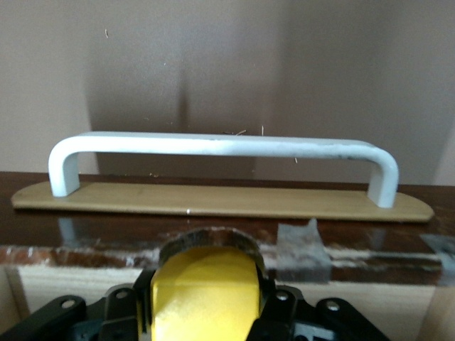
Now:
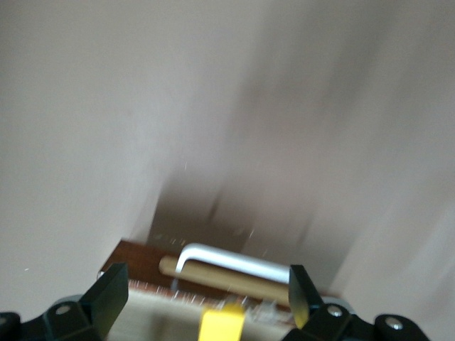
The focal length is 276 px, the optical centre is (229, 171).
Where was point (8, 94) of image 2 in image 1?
out of view
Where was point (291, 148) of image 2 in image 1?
out of view
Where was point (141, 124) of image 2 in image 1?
out of view
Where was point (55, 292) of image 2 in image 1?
hidden
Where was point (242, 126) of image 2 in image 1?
out of view
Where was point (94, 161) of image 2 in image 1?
out of view
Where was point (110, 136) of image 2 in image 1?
out of view
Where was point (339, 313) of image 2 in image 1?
on the gripper
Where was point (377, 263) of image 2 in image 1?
out of view
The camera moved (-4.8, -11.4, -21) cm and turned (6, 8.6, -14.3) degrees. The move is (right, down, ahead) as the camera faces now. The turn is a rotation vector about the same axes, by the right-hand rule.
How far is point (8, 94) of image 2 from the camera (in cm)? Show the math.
Match in image 1: out of view, so can't triangulate
Estimated depth ≈ 41.4 cm
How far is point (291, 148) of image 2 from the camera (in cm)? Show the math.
Match in image 1: out of view, so can't triangulate
Estimated depth ≈ 44.6 cm
